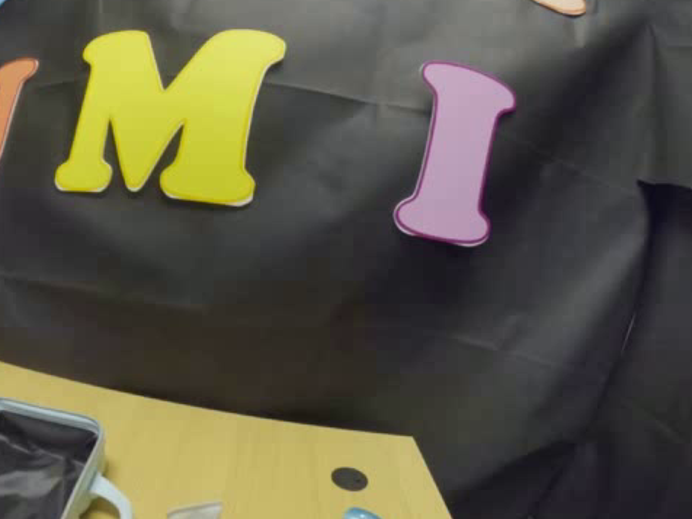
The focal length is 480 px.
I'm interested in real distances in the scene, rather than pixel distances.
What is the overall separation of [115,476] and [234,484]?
16.9 centimetres

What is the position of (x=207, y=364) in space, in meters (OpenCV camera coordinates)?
(-0.236, 0.194, 0.772)

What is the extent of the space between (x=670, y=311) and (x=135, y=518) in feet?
3.228

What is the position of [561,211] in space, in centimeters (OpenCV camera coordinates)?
(38.6, -11.9, 81.0)

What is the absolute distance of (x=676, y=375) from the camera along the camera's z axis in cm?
72.6

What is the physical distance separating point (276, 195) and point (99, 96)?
1.244 feet

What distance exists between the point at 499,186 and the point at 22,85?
0.880 meters

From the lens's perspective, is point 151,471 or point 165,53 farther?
point 165,53

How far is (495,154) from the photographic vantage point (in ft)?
2.508

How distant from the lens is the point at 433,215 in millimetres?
760

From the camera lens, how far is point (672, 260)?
2.632 ft

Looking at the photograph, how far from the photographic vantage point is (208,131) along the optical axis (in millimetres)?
726

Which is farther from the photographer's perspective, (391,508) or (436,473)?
(436,473)

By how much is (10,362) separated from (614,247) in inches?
47.08

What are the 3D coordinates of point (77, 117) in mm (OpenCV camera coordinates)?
(-445, -315, 711)

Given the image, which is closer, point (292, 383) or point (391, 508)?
point (391, 508)

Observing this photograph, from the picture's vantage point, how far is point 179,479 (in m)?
0.551

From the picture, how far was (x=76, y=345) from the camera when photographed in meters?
0.750

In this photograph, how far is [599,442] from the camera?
2.719ft

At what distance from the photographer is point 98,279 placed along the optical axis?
0.739 metres

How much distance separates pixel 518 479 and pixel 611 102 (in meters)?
0.910
